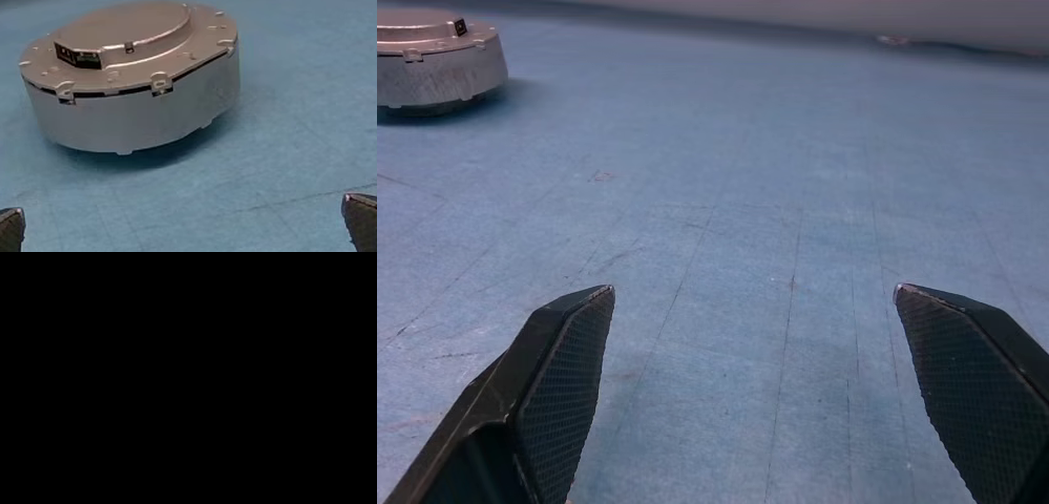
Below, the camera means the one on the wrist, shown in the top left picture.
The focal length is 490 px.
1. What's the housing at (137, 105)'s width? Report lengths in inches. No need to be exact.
3
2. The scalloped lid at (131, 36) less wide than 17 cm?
yes
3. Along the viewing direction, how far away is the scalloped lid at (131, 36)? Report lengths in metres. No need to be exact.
0.20
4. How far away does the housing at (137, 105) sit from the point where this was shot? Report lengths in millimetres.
185
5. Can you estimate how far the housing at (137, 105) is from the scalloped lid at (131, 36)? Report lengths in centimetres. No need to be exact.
3
